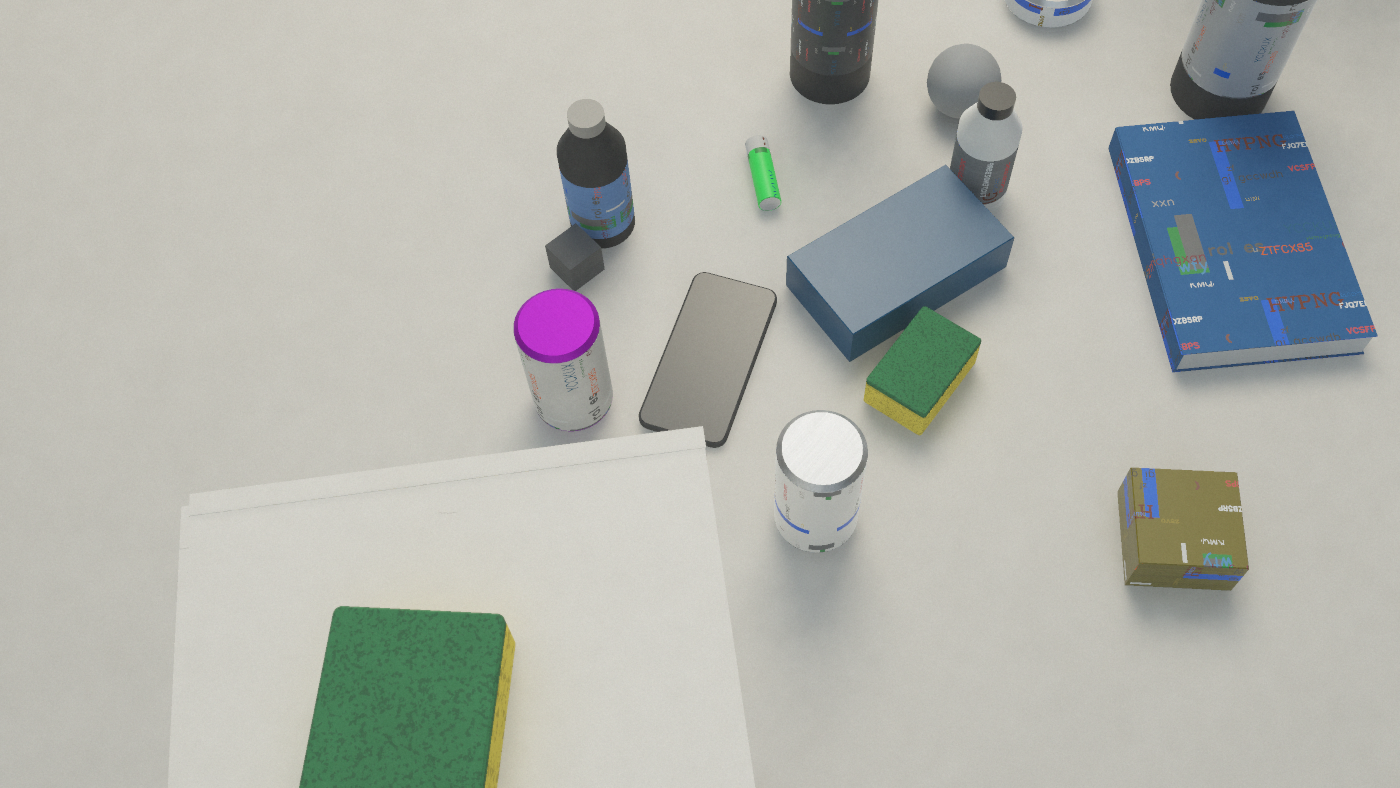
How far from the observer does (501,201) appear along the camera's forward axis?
1275 mm

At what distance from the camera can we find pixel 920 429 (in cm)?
113.8

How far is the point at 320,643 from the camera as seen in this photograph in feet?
1.868

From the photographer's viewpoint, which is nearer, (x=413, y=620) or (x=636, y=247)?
(x=413, y=620)

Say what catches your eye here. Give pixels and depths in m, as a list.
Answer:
- box (897, 261): 1.175 m

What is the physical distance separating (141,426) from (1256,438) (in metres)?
0.916

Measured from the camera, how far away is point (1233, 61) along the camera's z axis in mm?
1215

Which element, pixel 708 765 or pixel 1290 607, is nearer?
pixel 708 765

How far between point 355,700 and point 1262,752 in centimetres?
74.2

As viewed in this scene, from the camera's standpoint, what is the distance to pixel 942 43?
134.5 centimetres

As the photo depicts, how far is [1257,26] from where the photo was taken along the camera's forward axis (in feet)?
3.852

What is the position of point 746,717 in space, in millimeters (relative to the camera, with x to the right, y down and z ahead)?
(34, 239, 1044)

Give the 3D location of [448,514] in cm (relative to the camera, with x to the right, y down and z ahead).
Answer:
(-10.6, 5.1, 59.5)

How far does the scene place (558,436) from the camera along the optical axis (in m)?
1.160

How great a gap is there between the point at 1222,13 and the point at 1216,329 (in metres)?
0.270

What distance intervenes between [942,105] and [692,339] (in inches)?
12.62

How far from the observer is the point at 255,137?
4.327ft

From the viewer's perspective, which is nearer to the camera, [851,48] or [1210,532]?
[1210,532]
